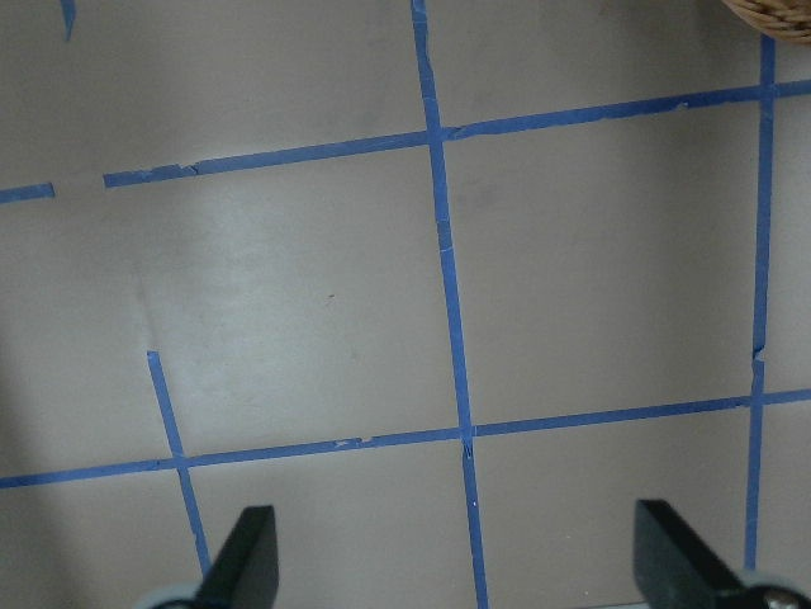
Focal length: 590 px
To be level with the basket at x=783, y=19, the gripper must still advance 20 centimeters.
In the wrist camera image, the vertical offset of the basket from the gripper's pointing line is 20 centimeters up.
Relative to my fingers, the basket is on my right.
